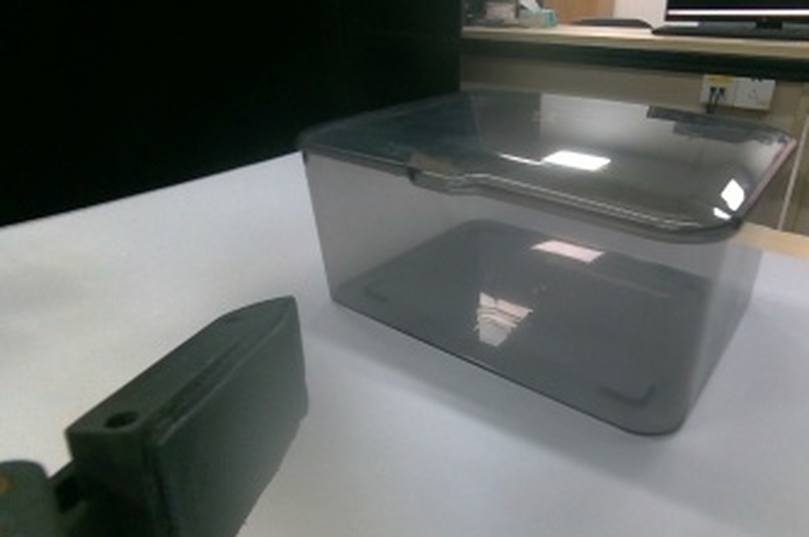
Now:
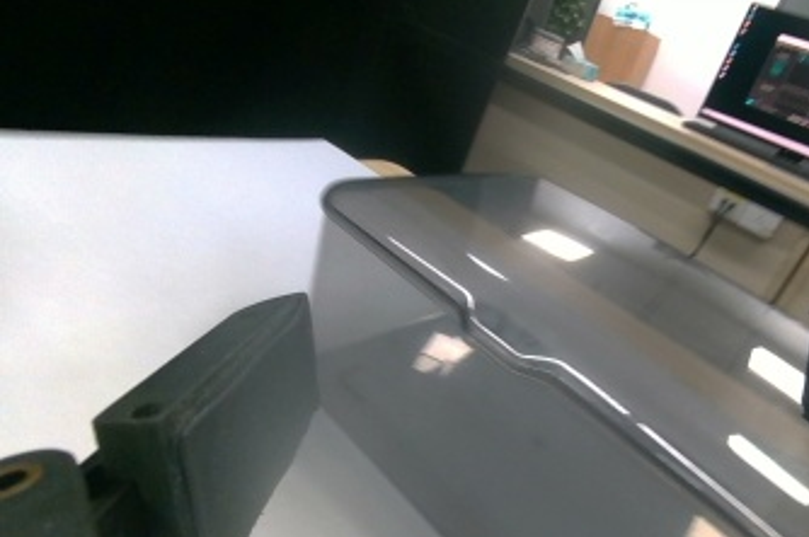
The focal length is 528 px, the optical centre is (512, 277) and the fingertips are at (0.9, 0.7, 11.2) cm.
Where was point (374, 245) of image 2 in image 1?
[340, 155]
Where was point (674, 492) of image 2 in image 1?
[595, 222]
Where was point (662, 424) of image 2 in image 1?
[578, 186]
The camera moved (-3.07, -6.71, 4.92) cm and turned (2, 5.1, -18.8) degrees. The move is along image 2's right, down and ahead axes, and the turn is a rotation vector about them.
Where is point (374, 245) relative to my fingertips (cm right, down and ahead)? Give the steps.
Match in image 1: (340, 155)
Lens distortion: small
Without the rotation = (340, 155) rotated by (-2, -5.1, 18.8) degrees = (336, 113)
Shift in y = 113 - 245 = -132 px
Pixels from centre = 113 - 277 = -164 px
Depth = (focal length × move down - pixels from centre × move ahead) / shift = (528 × (-6.71) - (-164) × 4.92) / (-132) = (-3542.88 - (-806.88)) / (-132) = -2736 / (-132) = 20.7 cm
Right of the camera = (x - centre x) × depth / focal length = (374 - 512) × 20.7 / 528 = -5.4 cm
Down from the camera = (y - centre y) × depth / focal length = (245 - 277) × 20.7 / 528 = -1.3 cm
From the fingertips = (right, down, depth) - fingertips = (-5.4, -1.3, 20.7) - (0.9, 0.7, 11.2) = (-6.3, -2.0, 9.5) cm
Would closing now pinch that exact spot? no
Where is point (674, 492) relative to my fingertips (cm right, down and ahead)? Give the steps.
Match in image 1: (595, 222)
Lens distortion: small
Without the rotation = (595, 222) rotated by (-2, -5.1, 18.8) degrees = (558, 262)
Shift in y = 262 - 492 = -230 px
Pixels from centre = 262 - 277 = -15 px
Depth = (focal length × move down - pixels from centre × move ahead) / shift = (528 × (-6.71) - (-15) × 4.92) / (-230) = (-3542.88 - (-73.8)) / (-230) = -3469.08 / (-230) = 15.1 cm
Right of the camera = (x - centre x) × depth / focal length = (674 - 512) × 15.1 / 528 = 4.6 cm
Down from the camera = (y - centre y) × depth / focal length = (492 - 277) × 15.1 / 528 = 6.1 cm
From the fingertips = (right, down, depth) - fingertips = (4.6, 6.1, 15.1) - (0.9, 0.7, 11.2) = (3.7, 5.4, 3.9) cm
Would closing now pinch that exact spot? no
